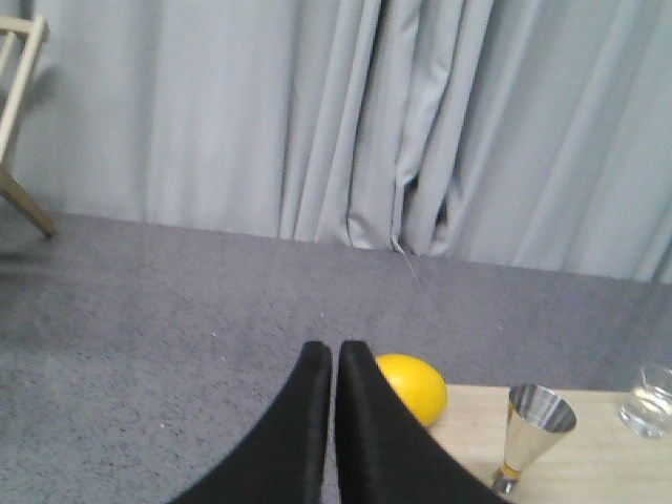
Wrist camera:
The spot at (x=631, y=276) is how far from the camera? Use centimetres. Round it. 94 cm
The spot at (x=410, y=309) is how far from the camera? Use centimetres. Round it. 70 cm
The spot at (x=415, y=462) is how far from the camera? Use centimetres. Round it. 7 cm
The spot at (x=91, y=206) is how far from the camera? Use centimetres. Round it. 75 cm
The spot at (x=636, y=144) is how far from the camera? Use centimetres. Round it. 83 cm
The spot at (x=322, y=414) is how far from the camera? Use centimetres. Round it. 9 cm
